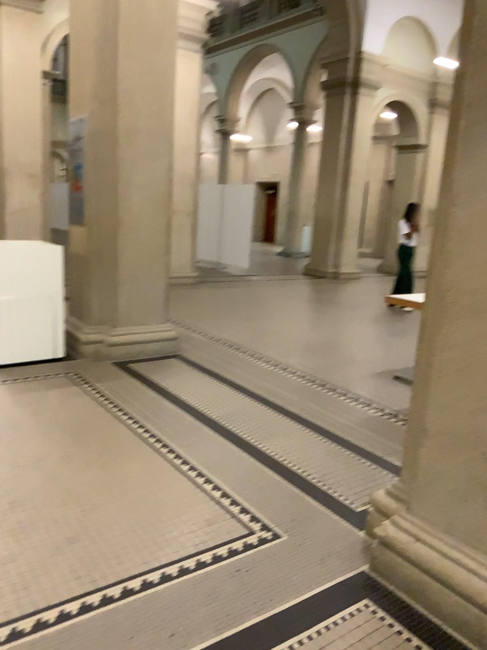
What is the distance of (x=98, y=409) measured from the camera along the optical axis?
3.72 metres

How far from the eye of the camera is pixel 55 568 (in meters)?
2.10

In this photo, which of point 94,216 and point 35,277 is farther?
point 94,216

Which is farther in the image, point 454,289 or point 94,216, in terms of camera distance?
point 94,216

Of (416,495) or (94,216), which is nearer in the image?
(416,495)

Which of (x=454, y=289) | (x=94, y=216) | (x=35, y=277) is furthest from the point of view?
(x=94, y=216)

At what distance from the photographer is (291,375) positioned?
15.5 feet

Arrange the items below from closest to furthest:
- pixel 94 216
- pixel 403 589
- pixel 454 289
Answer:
pixel 454 289 < pixel 403 589 < pixel 94 216

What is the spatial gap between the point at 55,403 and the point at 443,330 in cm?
279

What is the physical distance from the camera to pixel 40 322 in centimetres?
458

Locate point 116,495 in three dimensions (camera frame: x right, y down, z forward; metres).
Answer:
(-0.62, 0.84, 2.64)

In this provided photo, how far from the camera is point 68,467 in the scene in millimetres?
2889

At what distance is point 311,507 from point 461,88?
1929 mm

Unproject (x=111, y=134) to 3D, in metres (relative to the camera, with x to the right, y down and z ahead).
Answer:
(-1.15, -1.63, 4.68)

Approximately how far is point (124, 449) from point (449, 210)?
2181mm

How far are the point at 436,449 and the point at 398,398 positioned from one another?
237 cm

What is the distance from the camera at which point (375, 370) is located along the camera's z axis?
4.85 metres

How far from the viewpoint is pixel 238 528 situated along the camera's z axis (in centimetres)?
244

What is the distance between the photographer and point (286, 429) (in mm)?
3598

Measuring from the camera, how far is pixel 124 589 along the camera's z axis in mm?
2014

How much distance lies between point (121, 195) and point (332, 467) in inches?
117

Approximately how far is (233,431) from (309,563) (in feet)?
4.40

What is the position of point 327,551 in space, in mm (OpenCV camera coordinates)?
(353, 972, 2312)
